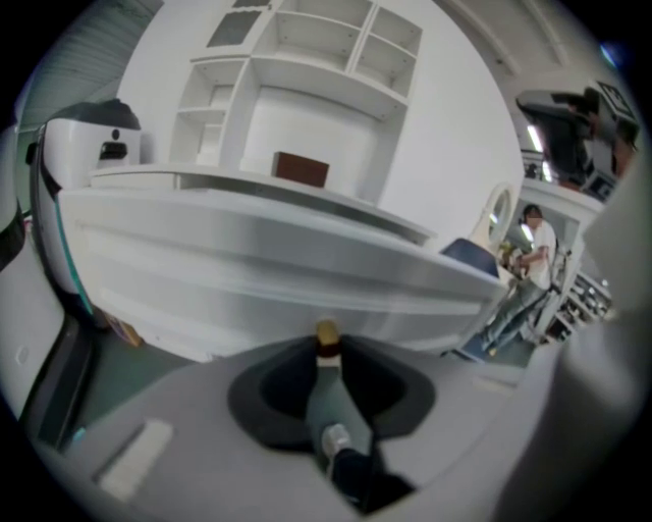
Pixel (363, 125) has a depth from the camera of 644 millimeters.
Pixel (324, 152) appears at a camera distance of 691 millimeters.
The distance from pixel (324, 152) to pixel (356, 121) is 245 millimeters.
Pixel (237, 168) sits 628 millimeters from the camera.
